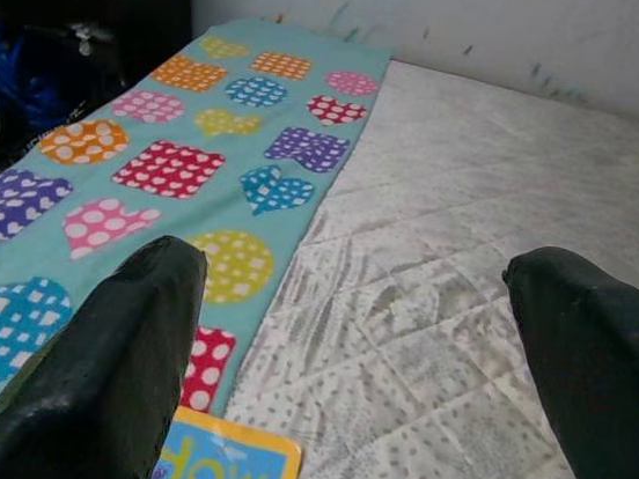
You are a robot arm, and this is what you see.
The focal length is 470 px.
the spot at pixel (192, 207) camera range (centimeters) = 68.9
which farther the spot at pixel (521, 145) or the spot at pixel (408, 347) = spot at pixel (521, 145)
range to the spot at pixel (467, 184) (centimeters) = 86.7
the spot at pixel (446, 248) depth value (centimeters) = 71.7
